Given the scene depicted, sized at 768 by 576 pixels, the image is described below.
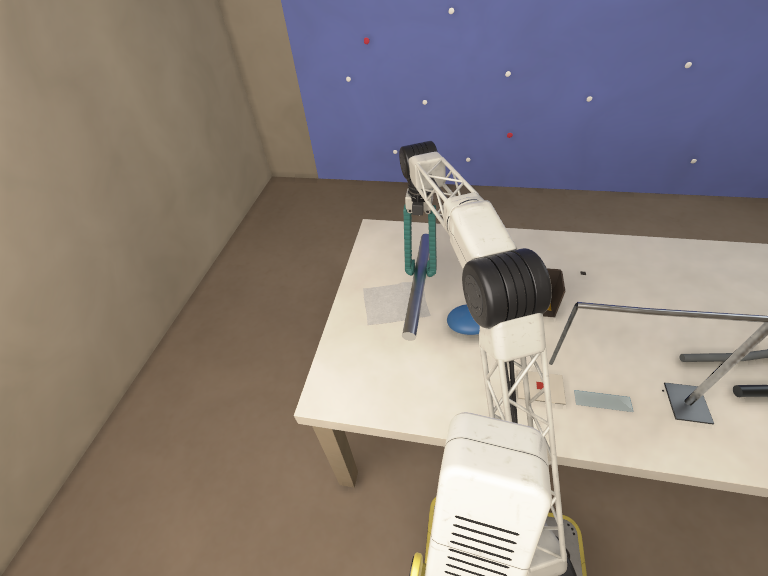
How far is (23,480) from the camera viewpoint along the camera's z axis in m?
1.670

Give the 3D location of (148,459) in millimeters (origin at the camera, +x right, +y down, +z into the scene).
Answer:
(-1131, 823, 1903)

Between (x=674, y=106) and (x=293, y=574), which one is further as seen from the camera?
(x=674, y=106)

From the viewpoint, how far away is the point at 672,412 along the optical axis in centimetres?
116.5

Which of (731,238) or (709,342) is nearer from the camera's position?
(709,342)

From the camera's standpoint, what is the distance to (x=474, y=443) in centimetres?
38.4

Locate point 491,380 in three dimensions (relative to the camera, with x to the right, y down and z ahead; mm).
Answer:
(346, 297, 1274)

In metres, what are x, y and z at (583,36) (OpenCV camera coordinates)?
(0.773, -0.974, 1.536)

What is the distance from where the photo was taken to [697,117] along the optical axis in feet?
5.475

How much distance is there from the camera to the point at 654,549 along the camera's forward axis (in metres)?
1.533

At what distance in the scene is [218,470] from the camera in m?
1.846

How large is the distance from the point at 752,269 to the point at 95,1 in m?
2.993

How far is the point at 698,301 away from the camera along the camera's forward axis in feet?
4.703

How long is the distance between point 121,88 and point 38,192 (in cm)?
69.8

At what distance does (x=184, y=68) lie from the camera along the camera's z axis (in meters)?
2.384

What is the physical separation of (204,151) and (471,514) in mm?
2828

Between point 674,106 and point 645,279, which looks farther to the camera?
point 674,106

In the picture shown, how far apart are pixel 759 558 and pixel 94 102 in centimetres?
334.8

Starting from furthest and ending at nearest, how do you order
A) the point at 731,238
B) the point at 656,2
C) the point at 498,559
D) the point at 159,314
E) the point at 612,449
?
the point at 731,238 → the point at 159,314 → the point at 656,2 → the point at 612,449 → the point at 498,559

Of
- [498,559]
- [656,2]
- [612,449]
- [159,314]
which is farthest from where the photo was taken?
[159,314]

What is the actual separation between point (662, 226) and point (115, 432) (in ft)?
11.827

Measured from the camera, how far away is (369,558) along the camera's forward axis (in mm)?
1574

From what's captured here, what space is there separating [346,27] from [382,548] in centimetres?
214.6
